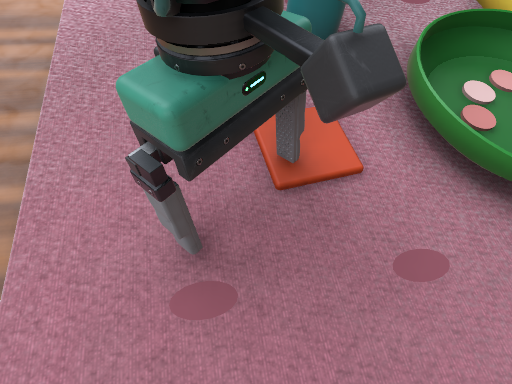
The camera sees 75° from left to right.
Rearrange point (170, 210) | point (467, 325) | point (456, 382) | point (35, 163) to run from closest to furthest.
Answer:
point (170, 210) → point (456, 382) → point (467, 325) → point (35, 163)

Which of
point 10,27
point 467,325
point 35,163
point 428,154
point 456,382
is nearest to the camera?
point 456,382

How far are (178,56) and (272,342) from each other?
0.190 meters

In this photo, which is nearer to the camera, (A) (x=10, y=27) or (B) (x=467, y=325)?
(B) (x=467, y=325)

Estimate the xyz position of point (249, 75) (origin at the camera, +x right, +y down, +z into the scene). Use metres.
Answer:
(-0.003, -0.061, 0.175)

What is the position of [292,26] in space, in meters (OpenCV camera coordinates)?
(0.014, -0.065, 0.132)

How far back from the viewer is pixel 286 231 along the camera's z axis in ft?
0.913

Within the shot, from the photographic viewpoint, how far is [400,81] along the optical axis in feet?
0.358

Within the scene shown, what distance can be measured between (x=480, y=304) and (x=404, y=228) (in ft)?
0.254

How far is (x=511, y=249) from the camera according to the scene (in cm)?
28.5

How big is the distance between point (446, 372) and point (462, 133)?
0.197m

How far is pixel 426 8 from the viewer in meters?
0.487

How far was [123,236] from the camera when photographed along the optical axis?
265 mm

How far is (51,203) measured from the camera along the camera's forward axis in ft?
0.905

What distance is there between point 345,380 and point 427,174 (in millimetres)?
203

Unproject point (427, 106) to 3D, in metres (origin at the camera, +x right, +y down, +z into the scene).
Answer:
(0.166, -0.083, 0.325)

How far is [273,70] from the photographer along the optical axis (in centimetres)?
18.9

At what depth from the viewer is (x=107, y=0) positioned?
0.437m

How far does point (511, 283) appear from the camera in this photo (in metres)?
0.269

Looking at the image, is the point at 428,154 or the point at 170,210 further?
the point at 428,154

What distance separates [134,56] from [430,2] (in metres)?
0.433

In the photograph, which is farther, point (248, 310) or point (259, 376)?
point (248, 310)

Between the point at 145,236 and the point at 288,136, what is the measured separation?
14.2 centimetres
